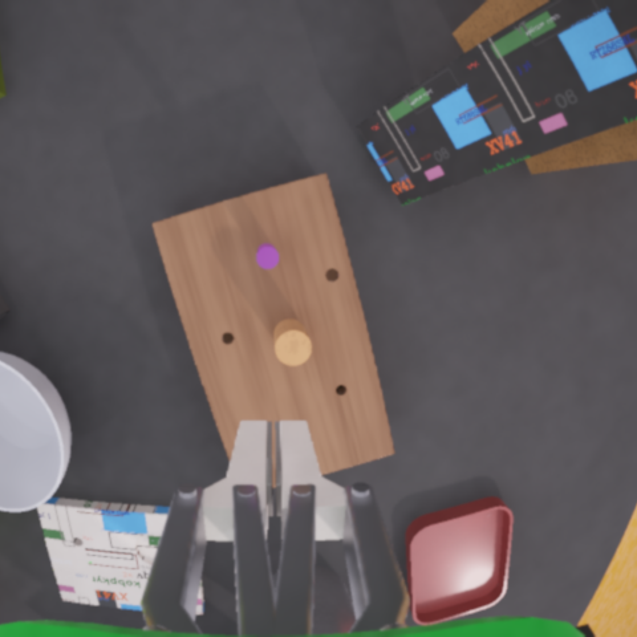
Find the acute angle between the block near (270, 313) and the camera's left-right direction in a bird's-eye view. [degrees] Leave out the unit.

75

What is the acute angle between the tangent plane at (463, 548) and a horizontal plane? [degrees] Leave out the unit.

0

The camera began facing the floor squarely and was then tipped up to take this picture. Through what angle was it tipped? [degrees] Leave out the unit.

13

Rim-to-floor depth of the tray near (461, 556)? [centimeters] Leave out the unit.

1.0

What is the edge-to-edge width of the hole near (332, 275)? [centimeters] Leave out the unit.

0.6

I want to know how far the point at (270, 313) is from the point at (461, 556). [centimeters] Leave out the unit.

20.8

